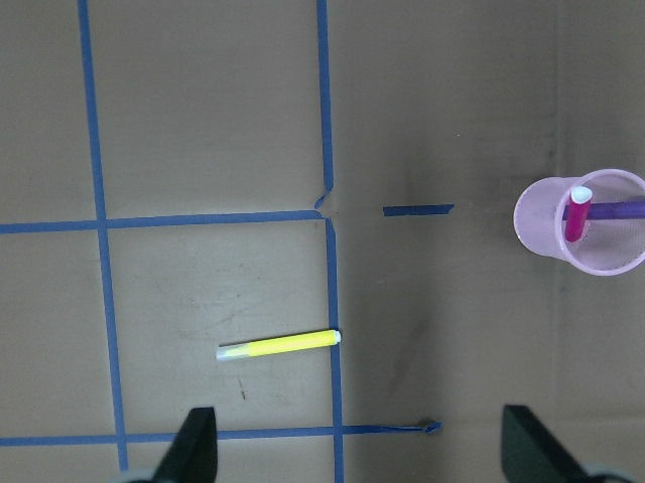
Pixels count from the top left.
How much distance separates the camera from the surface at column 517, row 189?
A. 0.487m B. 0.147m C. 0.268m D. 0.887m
A
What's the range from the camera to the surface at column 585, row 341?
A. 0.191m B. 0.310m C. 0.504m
C
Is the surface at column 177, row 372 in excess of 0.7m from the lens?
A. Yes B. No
B
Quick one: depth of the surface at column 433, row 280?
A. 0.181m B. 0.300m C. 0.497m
C
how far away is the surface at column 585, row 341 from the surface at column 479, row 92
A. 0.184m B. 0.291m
B
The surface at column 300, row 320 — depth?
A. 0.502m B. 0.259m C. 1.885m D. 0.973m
A
